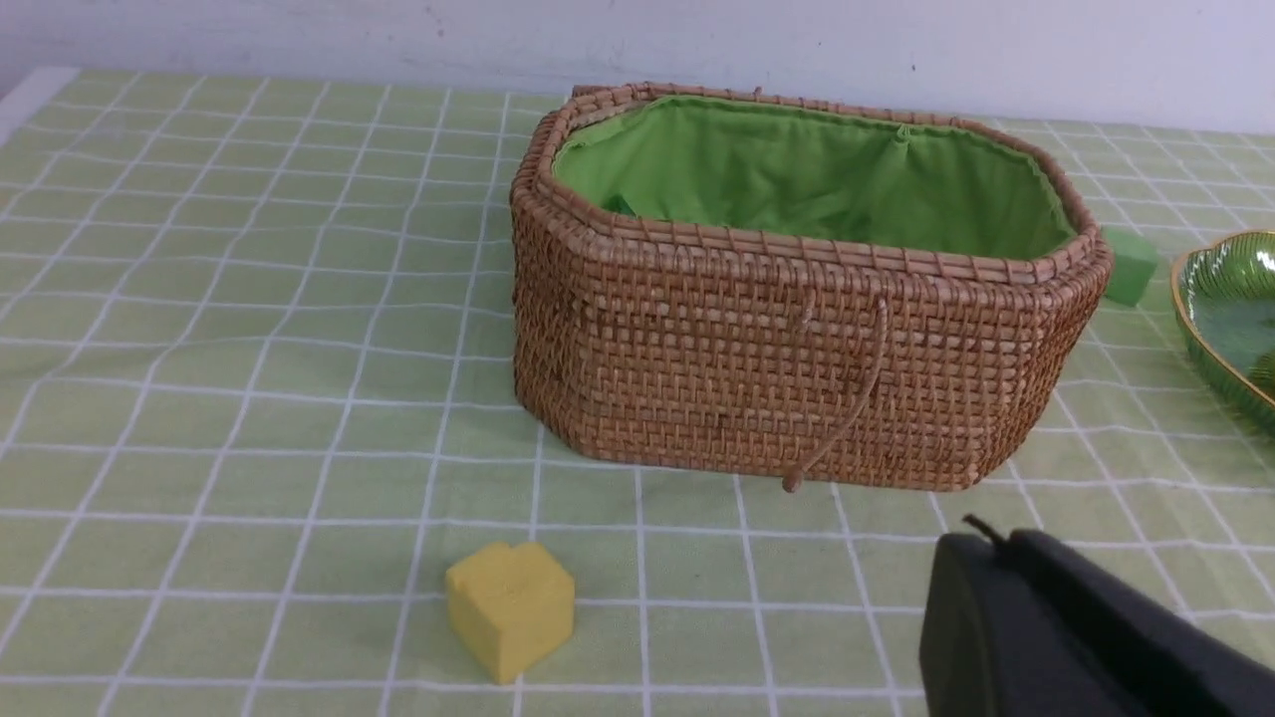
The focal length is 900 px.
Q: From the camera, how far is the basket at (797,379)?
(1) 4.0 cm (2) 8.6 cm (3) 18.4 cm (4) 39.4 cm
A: 4
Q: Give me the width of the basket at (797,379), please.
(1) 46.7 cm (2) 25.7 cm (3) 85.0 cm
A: 2
